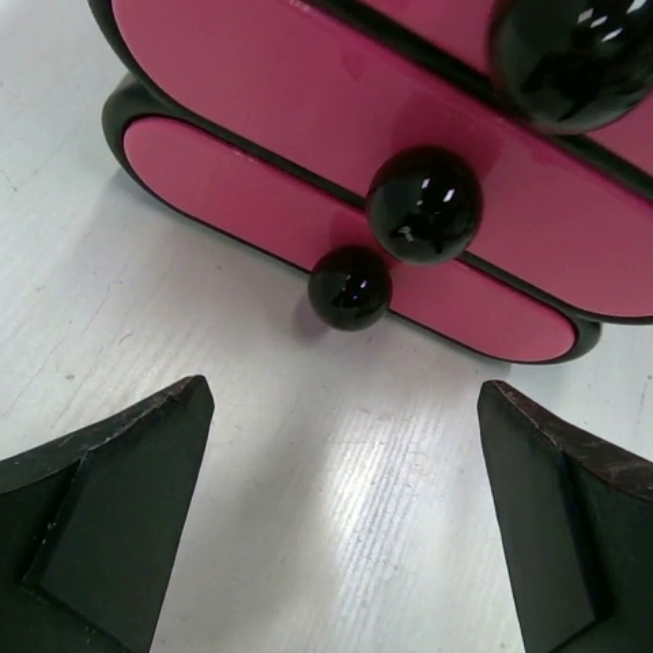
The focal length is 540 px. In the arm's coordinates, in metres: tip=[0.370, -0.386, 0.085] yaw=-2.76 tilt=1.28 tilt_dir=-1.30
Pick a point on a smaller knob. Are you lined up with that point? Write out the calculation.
Smaller knob: pixel (348, 285)
Spot straight below the gripper: (292, 431)
Gap right in the picture ≈ 0.008 m
Gap up in the picture ≈ 0.044 m
Picture right, in the arm's axes = (cos(yaw), sin(yaw)) = (cos(-2.76), sin(-2.76)) = (-0.928, -0.372)
Picture up, in the arm's axes = (-sin(yaw), cos(yaw)) = (0.372, -0.928)
Move = gap right × picture right + gap up × picture up = 0.008 × (-0.928, -0.372) + 0.044 × (0.372, -0.928) = (0.009, -0.044) m
Goal = tip + move = (0.370, -0.386) + (0.009, -0.044) = (0.379, -0.430) m
Length of the move = √(0.009² + (-0.044)²) = 0.045 m
Lined up (within 0.02 m)? 0.045 ≥ 0.02, so no
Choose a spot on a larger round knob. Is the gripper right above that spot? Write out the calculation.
Larger round knob: pixel (576, 64)
Spot straight below the gripper: (292, 431)
Gap right in the picture ≈ 0.011 m
Gap up in the picture ≈ 0.033 m
Picture right, in the arm's axes = (cos(yaw), sin(yaw)) = (cos(-2.76), sin(-2.76)) = (-0.928, -0.372)
Picture up, in the arm's axes = (-sin(yaw), cos(yaw)) = (0.372, -0.928)
Move = gap right × picture right + gap up × picture up = 0.011 × (-0.928, -0.372) + 0.033 × (0.372, -0.928) = (0.002, -0.035) m
Goal = tip + move = (0.370, -0.386) + (0.002, -0.035) = (0.372, -0.421) m
Length of the move = √(0.002² + (-0.035)²) = 0.035 m
Lined up (within 0.02 m)? 0.035 ≥ 0.02, so no
